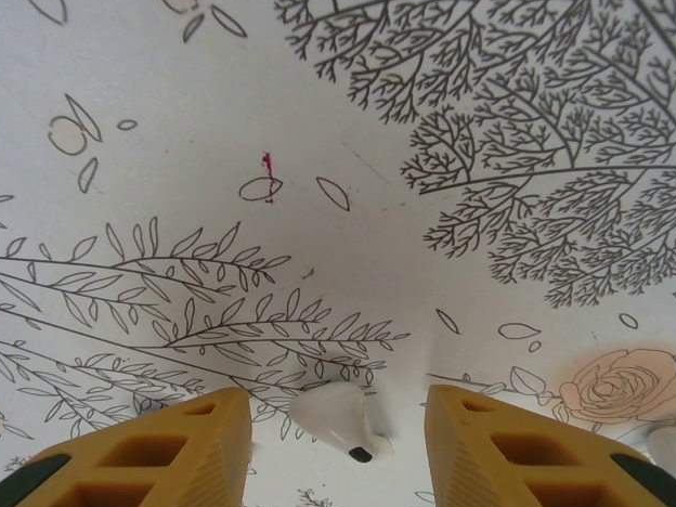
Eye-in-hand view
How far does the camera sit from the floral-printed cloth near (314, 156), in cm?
Approximately 6.7cm.
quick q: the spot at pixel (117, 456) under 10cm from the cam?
Yes
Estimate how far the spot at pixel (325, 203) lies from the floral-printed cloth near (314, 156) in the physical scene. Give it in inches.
I get 0.3in.
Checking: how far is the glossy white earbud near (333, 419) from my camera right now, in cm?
The camera is 8.8cm from the glossy white earbud near (333, 419).
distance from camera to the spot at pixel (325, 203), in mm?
Roughly 72mm.
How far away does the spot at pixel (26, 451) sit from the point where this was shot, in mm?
That's 111mm.
